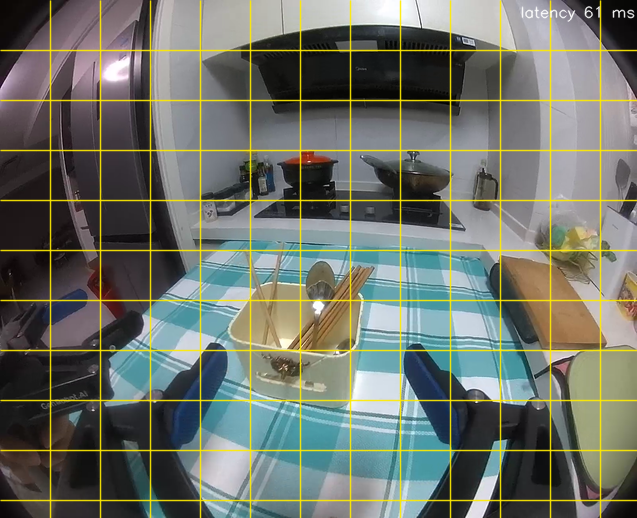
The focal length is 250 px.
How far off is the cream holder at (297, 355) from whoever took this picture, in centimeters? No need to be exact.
26
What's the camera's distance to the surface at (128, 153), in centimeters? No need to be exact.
69
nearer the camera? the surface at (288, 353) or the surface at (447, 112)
surface at (288, 353)
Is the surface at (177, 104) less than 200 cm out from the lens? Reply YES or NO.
YES
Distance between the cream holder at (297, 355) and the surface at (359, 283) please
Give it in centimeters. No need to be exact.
14
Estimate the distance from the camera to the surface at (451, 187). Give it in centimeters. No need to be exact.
103
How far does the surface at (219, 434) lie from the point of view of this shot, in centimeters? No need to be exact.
27
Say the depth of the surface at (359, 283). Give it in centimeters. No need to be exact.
34
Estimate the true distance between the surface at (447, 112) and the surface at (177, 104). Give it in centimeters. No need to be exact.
113
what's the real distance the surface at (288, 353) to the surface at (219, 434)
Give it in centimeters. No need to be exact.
18
